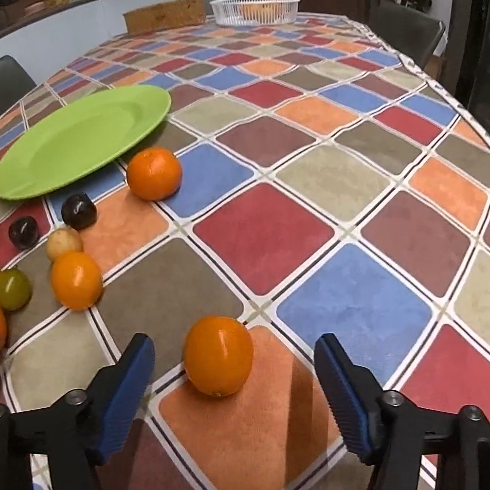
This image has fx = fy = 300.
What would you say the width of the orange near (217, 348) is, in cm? 3
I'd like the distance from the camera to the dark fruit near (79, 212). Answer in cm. 19
